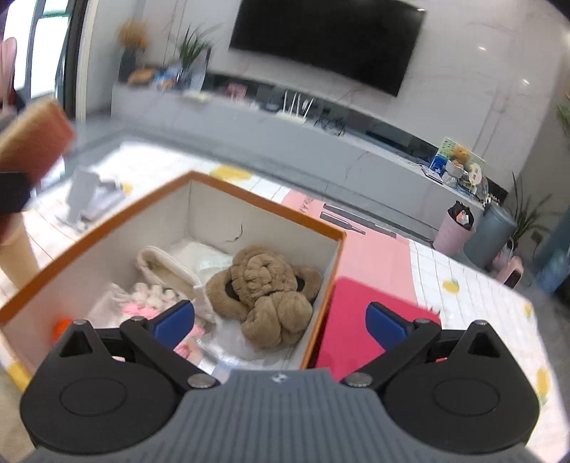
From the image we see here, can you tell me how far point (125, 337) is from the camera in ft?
0.236

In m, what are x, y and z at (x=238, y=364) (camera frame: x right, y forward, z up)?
(-0.043, 0.246, -0.125)

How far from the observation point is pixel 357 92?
152.9cm

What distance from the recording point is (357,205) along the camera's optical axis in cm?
156.0

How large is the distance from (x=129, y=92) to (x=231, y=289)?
2.246 metres

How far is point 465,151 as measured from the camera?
1.446 m

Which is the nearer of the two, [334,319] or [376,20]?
[334,319]

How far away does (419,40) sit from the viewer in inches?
46.29

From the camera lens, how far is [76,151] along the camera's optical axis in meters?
1.304

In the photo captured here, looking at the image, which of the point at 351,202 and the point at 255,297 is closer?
the point at 255,297

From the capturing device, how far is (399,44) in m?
1.179

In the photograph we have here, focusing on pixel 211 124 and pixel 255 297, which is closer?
pixel 255 297

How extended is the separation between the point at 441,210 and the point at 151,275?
175.2cm

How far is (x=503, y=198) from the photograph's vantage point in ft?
5.017

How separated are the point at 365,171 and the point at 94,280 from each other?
1602mm

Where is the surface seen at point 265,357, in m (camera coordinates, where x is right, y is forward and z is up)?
(-0.017, 0.262, -0.123)

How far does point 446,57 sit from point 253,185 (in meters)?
1.684

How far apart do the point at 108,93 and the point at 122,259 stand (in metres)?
2.558

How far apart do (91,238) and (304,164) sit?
5.180 ft

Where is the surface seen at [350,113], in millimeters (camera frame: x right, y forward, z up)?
(471, 1633, 866)

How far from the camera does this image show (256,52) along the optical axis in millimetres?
1471

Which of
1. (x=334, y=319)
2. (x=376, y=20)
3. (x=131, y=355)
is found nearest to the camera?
(x=131, y=355)

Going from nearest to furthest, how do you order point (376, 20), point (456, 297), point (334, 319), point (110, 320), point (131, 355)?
point (131, 355) < point (334, 319) < point (110, 320) < point (456, 297) < point (376, 20)
